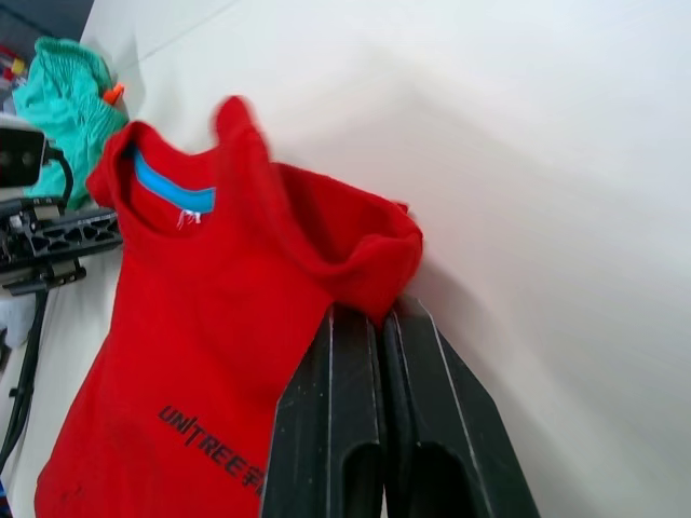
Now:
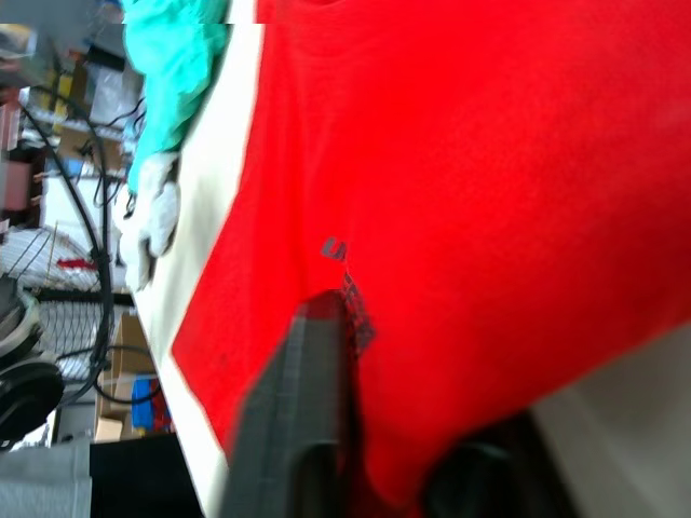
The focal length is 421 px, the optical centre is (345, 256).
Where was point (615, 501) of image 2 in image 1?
out of view
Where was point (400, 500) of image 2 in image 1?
out of view
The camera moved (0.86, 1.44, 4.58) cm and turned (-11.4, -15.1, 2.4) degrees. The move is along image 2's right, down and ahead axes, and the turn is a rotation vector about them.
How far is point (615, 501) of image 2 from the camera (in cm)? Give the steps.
Same point in image 1: out of view, so can't triangulate
Depth by eye ≈ 7.2 cm
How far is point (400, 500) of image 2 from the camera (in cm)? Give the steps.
Same point in image 1: out of view, so can't triangulate
Depth by eye ≈ 6.2 cm
